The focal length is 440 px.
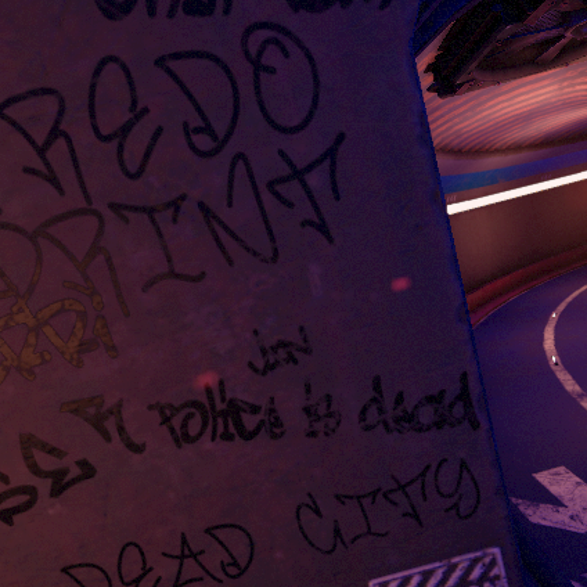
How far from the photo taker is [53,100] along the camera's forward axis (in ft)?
8.36

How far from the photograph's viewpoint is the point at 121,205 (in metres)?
2.59

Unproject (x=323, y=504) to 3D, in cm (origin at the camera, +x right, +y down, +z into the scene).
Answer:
(19, 135, 271)

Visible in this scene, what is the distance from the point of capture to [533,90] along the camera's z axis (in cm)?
2009

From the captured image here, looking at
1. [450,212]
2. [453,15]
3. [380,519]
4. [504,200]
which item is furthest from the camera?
[504,200]

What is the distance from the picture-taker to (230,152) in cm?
256

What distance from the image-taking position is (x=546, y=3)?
27.5 ft

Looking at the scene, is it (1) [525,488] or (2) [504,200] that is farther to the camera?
(2) [504,200]

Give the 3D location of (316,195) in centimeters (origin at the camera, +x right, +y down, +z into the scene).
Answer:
(14, -54, 257)

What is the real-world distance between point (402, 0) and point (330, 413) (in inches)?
92.6

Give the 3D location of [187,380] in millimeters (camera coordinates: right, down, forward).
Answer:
(-626, 528, 2655)

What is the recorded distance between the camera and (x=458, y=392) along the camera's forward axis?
2.65 meters

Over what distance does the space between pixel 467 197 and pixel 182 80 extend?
37.0 metres

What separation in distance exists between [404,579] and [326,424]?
1195 mm

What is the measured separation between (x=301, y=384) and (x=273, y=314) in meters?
0.45

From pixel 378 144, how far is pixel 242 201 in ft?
2.73

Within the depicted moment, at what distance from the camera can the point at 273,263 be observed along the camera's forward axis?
2.60 meters

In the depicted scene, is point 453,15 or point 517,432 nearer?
point 453,15

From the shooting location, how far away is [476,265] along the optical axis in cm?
3663

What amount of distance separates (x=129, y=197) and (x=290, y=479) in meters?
1.92

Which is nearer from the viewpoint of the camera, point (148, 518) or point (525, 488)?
point (148, 518)

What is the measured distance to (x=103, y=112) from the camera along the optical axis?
8.37 feet

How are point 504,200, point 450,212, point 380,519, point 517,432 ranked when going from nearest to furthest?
point 380,519
point 517,432
point 450,212
point 504,200
